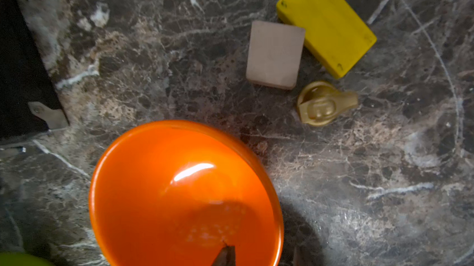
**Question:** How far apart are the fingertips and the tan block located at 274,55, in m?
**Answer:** 0.100 m

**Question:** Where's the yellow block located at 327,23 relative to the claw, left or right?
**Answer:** Right

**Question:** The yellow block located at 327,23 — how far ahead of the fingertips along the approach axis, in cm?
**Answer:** 7.1 cm

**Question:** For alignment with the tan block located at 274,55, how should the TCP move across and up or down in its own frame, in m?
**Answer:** Right 0.006 m, up 0.083 m

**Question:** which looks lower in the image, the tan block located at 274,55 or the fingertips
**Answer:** The fingertips

